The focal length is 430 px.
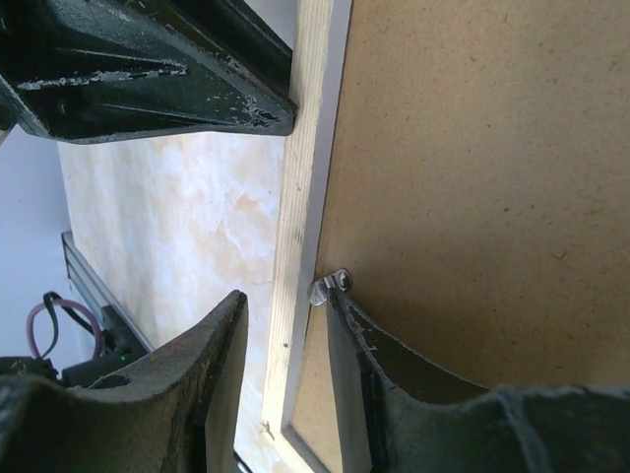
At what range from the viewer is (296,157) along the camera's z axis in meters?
0.140

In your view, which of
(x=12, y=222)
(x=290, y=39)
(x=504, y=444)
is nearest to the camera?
(x=504, y=444)

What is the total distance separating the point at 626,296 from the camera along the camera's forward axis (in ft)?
0.265

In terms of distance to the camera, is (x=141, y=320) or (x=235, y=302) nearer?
(x=235, y=302)

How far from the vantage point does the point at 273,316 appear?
171 millimetres

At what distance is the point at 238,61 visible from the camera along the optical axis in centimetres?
11.7

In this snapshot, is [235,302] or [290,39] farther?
[290,39]

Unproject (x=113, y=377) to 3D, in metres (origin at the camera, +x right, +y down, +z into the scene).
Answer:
(-0.036, 0.025, 0.075)

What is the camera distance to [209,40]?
113mm

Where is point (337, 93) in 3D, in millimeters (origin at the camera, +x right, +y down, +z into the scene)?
(6, -43, 127)

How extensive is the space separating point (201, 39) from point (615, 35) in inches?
3.61

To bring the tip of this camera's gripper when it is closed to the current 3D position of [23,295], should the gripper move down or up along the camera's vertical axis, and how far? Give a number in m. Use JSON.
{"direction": "down", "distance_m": 0.064}

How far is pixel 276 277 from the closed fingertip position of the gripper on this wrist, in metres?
0.018

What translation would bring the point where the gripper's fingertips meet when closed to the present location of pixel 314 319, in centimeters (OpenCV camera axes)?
(0.9, 0.9, 0.7)

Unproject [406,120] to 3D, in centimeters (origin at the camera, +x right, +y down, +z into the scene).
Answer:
(2.3, -3.0, 11.1)

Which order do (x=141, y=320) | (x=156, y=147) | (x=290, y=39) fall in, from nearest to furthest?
(x=290, y=39) → (x=156, y=147) → (x=141, y=320)

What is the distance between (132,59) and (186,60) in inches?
0.63

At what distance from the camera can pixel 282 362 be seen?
17.0cm

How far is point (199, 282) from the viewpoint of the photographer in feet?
0.889

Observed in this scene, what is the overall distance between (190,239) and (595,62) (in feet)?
0.764

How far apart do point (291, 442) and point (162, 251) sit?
183mm

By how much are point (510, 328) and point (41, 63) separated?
0.473 feet

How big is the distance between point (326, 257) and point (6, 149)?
0.565 m

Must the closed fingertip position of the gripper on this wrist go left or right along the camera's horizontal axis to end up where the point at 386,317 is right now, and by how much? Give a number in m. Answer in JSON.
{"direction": "right", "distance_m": 0.031}

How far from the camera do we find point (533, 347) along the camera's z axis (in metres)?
0.097

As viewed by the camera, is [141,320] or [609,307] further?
[141,320]

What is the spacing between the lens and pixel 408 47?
0.348ft
